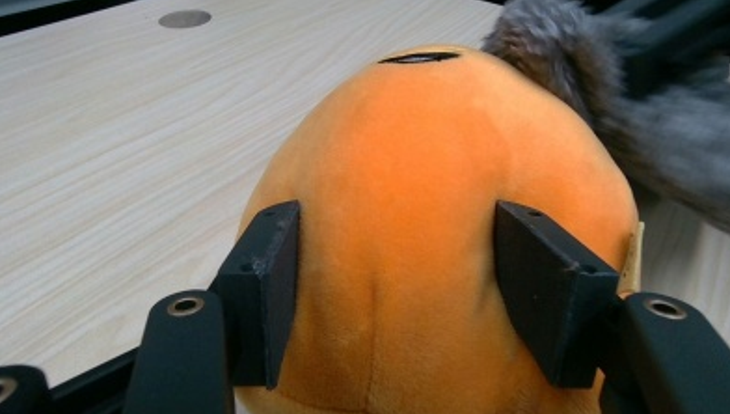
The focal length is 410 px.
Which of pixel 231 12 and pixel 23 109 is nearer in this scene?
pixel 23 109

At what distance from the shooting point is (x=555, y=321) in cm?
7.2

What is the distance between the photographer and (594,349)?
73 mm

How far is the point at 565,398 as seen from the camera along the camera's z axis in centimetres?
8.3

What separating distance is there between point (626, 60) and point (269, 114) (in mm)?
210

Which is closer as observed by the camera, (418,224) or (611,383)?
(611,383)

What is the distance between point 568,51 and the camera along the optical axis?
13.8cm

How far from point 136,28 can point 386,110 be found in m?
0.379

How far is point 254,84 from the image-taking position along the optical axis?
1.005 feet

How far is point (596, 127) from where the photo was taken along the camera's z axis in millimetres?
151

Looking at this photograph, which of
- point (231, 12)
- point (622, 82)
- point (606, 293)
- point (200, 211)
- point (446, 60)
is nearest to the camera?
point (606, 293)

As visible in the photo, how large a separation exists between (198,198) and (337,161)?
14.6 cm

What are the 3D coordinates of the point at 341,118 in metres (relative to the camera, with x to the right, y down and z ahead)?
(-0.006, -0.023, 0.107)

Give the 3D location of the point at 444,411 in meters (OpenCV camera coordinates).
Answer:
(0.017, 0.044, 0.087)

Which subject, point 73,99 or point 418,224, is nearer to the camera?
point 418,224

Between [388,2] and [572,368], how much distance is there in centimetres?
44.4

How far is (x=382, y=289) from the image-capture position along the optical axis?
9.0 cm

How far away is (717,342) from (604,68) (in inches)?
4.29

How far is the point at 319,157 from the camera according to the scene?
0.104 meters

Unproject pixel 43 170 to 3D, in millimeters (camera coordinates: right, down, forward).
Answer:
(-186, -21, 231)

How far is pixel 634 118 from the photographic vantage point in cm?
14.3

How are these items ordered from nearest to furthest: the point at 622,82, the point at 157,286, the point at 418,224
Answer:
the point at 418,224 → the point at 622,82 → the point at 157,286

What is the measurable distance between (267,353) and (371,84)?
76 mm
